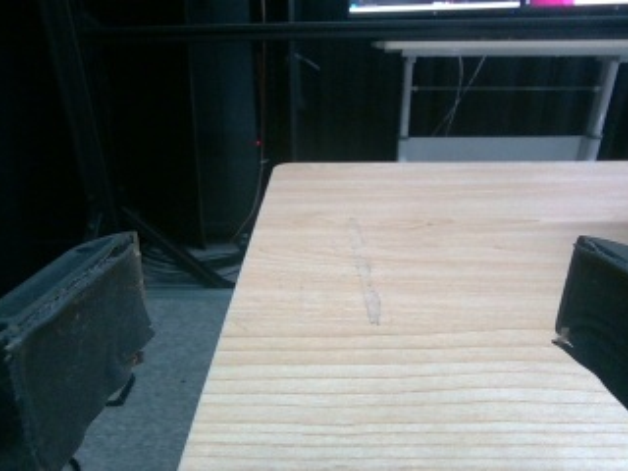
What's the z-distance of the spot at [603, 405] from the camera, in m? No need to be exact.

About 0.17 meters.

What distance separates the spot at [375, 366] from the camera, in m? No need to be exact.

Looks like 0.19 meters.

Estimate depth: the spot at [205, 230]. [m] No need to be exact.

I'd say 1.36 meters.

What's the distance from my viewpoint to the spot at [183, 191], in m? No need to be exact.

Looks like 1.28 meters.

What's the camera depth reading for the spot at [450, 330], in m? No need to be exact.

Looks like 0.21 meters.

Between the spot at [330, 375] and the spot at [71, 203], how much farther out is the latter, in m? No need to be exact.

The spot at [71, 203] is farther by 0.86 meters.

